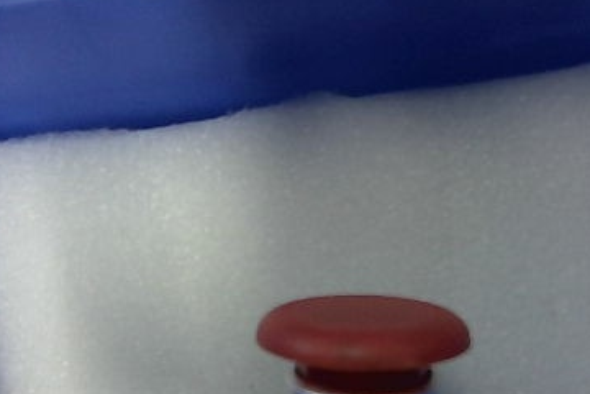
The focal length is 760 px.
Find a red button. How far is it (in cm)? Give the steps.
Pixel: (326, 332)
Endpoints: (258, 334), (469, 334)
Size in pixels = 469 - 258 = 211 px
True size: about 3.9 cm
Distance from the camera = focal length * true size / size in pixels = 760 * 3.9 / 211 = 14.0 cm
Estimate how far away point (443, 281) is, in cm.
17.0
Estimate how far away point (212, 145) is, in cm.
17.0
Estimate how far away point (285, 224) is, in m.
0.171
